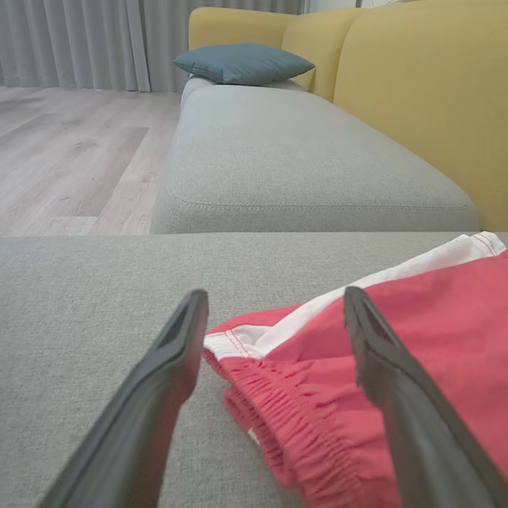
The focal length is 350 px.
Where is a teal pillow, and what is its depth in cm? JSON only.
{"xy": [234, 64], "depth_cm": 140.2}
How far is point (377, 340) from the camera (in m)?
0.08
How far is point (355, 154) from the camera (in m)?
0.64
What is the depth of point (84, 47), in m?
2.92
